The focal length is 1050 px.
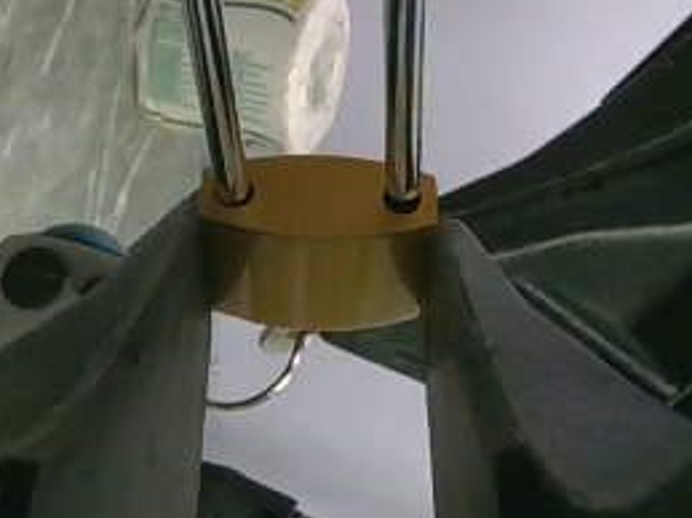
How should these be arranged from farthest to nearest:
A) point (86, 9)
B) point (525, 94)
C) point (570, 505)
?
1. point (525, 94)
2. point (86, 9)
3. point (570, 505)

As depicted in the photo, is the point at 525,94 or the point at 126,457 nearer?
the point at 126,457

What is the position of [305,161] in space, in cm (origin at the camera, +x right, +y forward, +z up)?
(-0.5, 13.5, 1.3)

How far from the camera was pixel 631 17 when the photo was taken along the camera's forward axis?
24.63 inches

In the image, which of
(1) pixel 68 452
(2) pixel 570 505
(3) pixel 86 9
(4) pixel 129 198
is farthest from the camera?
(4) pixel 129 198

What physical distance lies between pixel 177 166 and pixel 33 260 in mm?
526

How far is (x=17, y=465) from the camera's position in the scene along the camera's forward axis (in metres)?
0.067

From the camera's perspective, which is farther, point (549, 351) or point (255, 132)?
point (255, 132)

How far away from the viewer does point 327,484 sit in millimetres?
879

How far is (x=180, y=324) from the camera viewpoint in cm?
11.7

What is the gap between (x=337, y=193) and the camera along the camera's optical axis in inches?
5.20

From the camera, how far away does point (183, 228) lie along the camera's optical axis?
13.5 cm

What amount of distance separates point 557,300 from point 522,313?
74 millimetres

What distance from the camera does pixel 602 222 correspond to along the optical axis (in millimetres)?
172

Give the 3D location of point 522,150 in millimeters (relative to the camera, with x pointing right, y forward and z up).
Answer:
(117, 688, 72)

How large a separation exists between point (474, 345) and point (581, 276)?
0.081 meters

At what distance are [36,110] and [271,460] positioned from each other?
18.20 inches

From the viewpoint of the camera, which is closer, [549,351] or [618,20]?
[549,351]

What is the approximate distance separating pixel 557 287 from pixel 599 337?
0.054 feet

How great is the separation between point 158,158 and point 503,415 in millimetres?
577

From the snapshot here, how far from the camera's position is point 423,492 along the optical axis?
2.816ft

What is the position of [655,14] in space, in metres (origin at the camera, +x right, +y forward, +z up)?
(0.189, 0.621, 0.149)

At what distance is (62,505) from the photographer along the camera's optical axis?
0.252 feet
